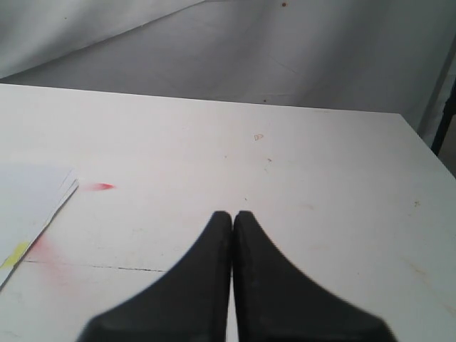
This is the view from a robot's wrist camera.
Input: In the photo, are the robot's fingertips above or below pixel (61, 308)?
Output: above
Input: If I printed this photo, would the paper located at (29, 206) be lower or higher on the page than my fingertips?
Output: higher
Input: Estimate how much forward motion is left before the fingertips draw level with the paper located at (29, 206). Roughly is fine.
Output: 25 cm
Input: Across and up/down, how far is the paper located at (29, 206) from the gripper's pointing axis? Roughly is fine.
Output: left: 22 cm / down: 11 cm
